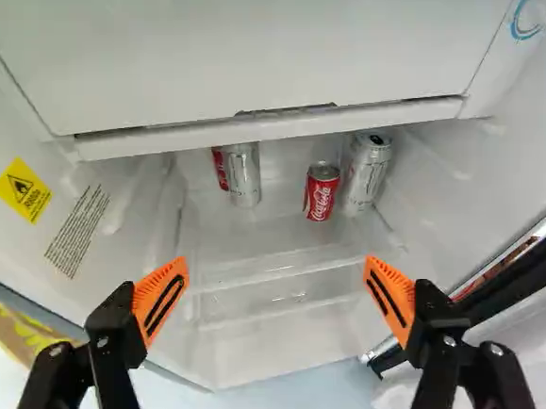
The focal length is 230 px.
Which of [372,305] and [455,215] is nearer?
[455,215]

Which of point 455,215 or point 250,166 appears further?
point 250,166

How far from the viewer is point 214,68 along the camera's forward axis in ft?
0.476

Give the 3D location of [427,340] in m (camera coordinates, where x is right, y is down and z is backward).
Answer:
(0.076, 0.067, -0.106)

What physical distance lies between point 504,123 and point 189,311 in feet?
1.634

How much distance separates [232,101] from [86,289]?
0.185m

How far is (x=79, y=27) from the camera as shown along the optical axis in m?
0.117

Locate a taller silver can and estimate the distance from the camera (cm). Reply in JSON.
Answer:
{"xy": [366, 177], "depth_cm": 36.7}

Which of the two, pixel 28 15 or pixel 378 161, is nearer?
pixel 28 15

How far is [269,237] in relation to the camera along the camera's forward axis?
0.601 m

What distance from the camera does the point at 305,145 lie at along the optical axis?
0.509 metres

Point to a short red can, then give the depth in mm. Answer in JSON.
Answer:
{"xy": [322, 196], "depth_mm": 385}

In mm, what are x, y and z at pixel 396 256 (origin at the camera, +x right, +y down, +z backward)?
(222, 94, -398)

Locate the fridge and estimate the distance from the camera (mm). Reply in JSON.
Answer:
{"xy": [464, 156], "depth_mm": 260}

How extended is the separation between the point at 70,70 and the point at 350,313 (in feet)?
2.450

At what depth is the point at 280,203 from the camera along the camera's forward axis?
24.12 inches

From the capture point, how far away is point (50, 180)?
0.156m

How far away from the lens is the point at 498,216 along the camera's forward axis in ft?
0.765

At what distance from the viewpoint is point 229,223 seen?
0.613 m

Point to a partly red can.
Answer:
(221, 170)

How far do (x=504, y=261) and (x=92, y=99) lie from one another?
40.7 centimetres
